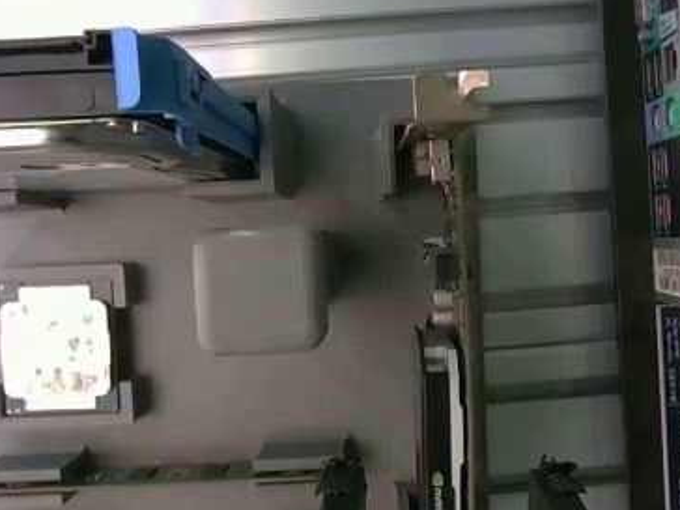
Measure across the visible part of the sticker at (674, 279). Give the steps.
True size: about 1.8 cm
Edge pixels: (674, 249), (674, 296)
Size in pixels = 296 - 249 = 47 px
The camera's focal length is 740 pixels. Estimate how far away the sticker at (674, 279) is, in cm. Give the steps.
Depth = focal length * true size / size in pixels = 740 * 1.8 / 47 = 28.3 cm
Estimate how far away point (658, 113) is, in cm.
28.1
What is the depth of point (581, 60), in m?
0.309
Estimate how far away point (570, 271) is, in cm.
31.5
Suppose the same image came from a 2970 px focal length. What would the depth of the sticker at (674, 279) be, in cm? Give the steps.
Depth = focal length * true size / size in pixels = 2970 * 1.8 / 47 = 113.7 cm
